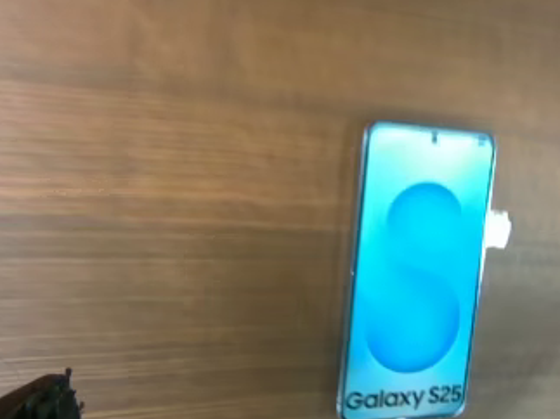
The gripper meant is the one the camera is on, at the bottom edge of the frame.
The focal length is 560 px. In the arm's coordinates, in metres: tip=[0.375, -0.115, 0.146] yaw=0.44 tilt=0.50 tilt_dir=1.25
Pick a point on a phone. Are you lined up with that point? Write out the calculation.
Phone: at (425, 182)
Spot straight below the gripper: (217, 254)
Gap right in the picture: about 0.096 m
Gap up in the picture: about 0.031 m
Picture right, in the arm's axes = (cos(yaw), sin(yaw)) = (cos(0.44), sin(0.44)) = (0.905, 0.426)
Picture up, in the arm's axes = (-sin(yaw), cos(yaw)) = (-0.426, 0.905)
Move = gap right * picture right + gap up * picture up = 0.096 * (0.905, 0.426) + 0.031 * (-0.426, 0.905) = (0.074, 0.069) m
New position = tip + move = (0.375, -0.115) + (0.074, 0.069) = (0.449, -0.046) m
Length of the move = sqrt(0.074^2 + 0.069^2) = 0.101 m
Lined up (within 0.02 m)? 0.101 >= 0.02, so no
